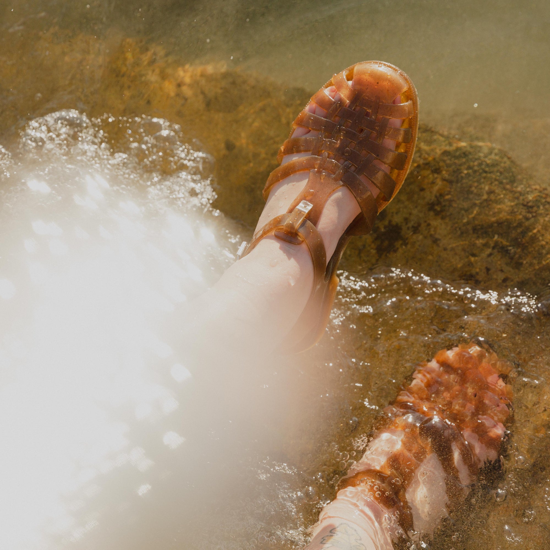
Relative to the camera, the brown jelly sandal at x=342, y=168 sits at a depth of 47 centimeters.
Measured in 3D, the distance from point x=144, y=235 to point x=321, y=165 is 16 centimeters.
The direct distance between the brown jelly sandal at x=342, y=168 and point x=405, y=224 works out to 8 centimeters.
The picture puts point x=321, y=165 at a depth of 48 centimeters.
Seen from the camera, point x=130, y=99 lies at a depth of 57 centimeters.
The camera sees point x=405, y=224 at a depth of 51 centimeters.
The range from the camera to point x=144, y=235 is 52 centimeters.
